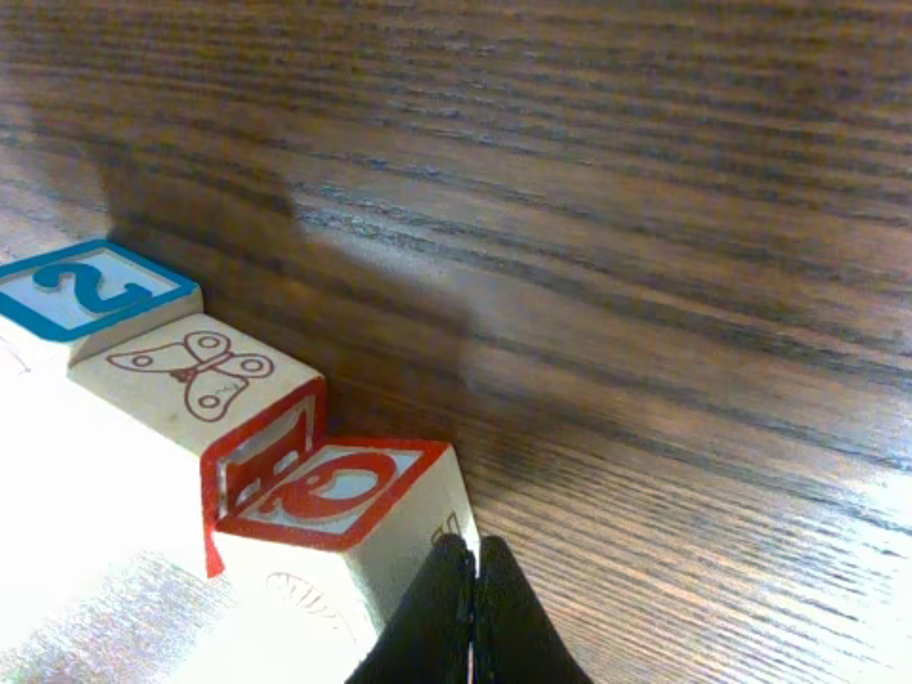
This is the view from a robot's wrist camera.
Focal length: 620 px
Q: Which way and how far, horizontally and vertically, to line the fingers up with the blue-faced cube? Use a full sentence.
A: Lining up the fingers on the blue-faced cube means moving them 2.8 inches to the left and 1.3 inches up.
